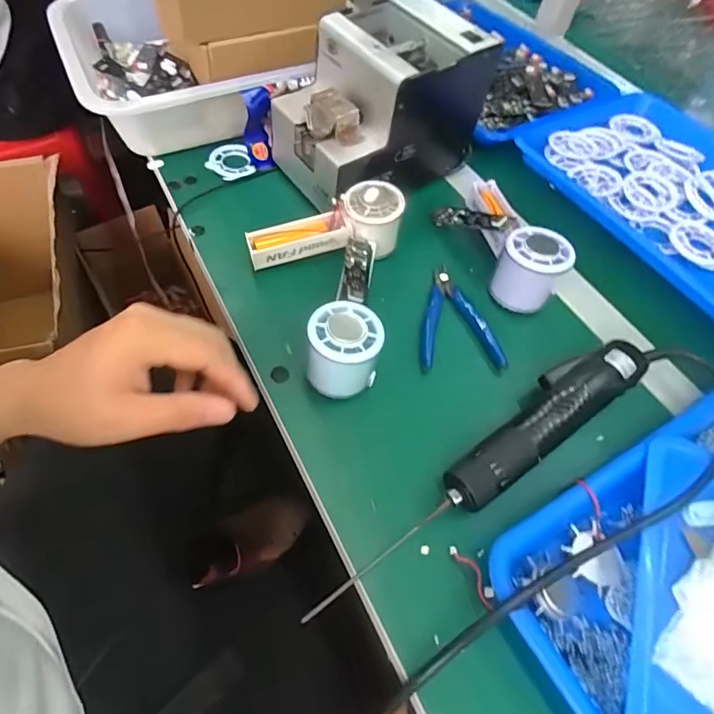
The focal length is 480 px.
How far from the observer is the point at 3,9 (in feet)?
2.68

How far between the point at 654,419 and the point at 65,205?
63.00 inches

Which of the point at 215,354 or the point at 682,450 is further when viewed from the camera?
the point at 682,450

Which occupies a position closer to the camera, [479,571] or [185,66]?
[479,571]

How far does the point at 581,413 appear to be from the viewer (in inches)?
15.27

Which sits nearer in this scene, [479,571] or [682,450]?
[479,571]

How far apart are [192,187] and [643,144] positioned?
0.57 meters

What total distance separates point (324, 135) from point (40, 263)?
105.9 centimetres

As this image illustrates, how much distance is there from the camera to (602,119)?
638 millimetres

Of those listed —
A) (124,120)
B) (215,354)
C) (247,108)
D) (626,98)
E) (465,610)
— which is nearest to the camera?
(215,354)

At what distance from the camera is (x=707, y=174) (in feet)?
2.01

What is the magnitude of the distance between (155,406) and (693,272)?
0.54 meters

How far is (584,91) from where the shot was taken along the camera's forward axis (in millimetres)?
659

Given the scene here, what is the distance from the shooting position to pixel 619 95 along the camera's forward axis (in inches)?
25.97

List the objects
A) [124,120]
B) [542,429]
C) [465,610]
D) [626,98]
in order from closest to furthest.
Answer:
[465,610] → [542,429] → [124,120] → [626,98]

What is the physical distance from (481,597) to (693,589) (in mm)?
131

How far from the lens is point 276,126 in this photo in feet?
1.63

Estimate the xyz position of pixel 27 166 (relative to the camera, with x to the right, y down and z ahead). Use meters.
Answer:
(-0.724, -0.417, 0.942)

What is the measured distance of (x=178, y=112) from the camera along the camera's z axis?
1.474ft

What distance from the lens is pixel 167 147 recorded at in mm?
504

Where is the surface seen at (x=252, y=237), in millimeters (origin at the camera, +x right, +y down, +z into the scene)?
(-101, -113, 434)

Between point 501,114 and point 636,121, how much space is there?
7.22 inches

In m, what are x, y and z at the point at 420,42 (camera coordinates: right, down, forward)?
(0.059, -0.306, 0.449)
